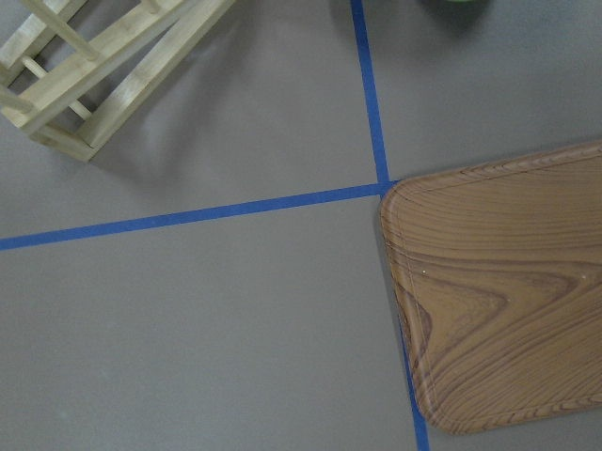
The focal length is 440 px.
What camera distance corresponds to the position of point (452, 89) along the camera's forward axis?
380 mm

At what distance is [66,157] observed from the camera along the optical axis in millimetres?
389

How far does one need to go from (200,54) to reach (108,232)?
178 millimetres

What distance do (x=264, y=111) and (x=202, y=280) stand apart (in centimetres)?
15.8

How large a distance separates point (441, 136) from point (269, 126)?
0.15m

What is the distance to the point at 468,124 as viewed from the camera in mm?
378

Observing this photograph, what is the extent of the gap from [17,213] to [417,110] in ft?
1.20

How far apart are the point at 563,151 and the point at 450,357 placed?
196mm

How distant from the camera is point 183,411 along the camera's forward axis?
0.38 meters

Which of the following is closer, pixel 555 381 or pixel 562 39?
pixel 555 381

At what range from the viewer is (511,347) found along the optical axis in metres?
0.36

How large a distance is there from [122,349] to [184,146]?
185 millimetres

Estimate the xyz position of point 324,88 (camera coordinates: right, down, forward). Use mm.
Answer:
(21, -123, 384)

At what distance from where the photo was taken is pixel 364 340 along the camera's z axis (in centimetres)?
37.4

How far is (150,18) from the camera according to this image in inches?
12.56

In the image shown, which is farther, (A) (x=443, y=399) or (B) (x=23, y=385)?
(B) (x=23, y=385)

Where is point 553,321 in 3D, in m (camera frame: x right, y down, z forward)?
(0.206, 0.077, 0.358)

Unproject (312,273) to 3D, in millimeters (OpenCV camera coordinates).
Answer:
(10, 40, 378)

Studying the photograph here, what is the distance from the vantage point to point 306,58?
386 millimetres

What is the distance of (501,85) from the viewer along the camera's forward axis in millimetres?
379
